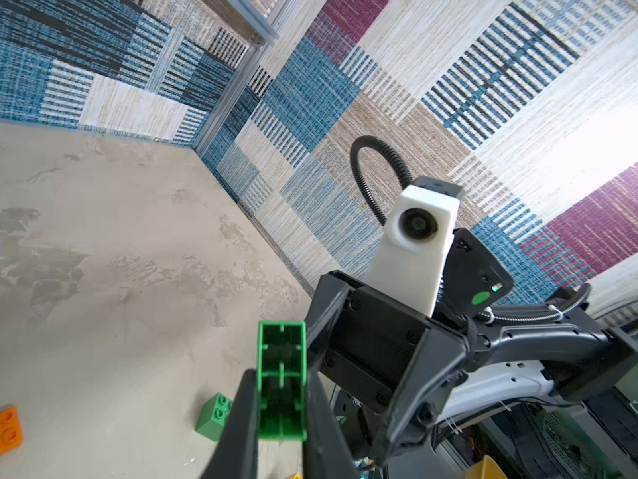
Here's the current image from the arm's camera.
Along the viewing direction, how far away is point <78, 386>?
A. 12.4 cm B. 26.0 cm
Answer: B.
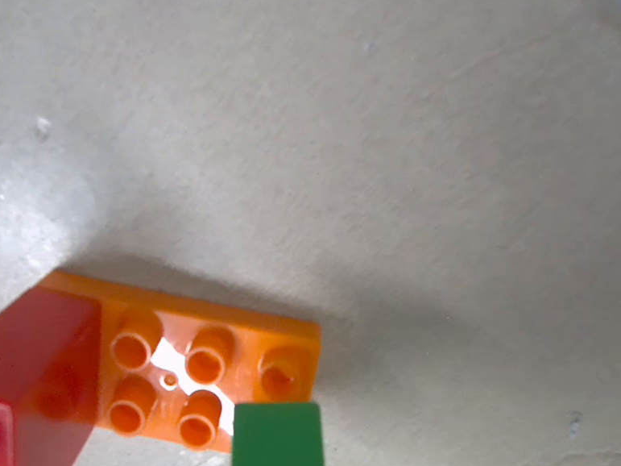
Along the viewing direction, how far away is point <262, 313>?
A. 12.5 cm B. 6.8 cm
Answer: A.
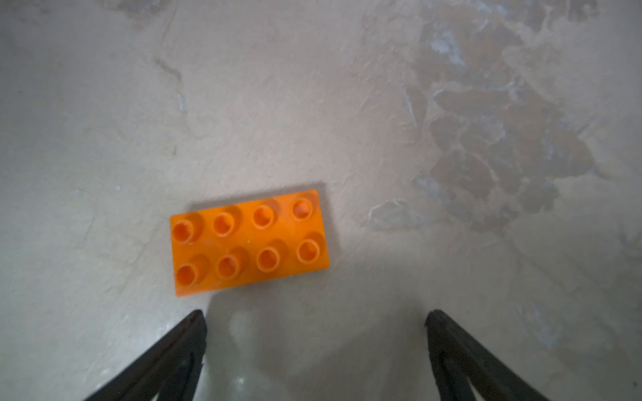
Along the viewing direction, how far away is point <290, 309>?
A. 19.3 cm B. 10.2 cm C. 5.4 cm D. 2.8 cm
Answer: B.
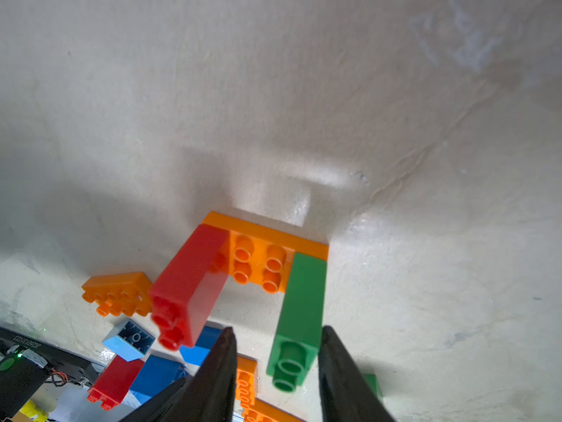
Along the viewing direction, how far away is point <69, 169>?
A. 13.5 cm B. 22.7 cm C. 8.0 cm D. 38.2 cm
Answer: A.
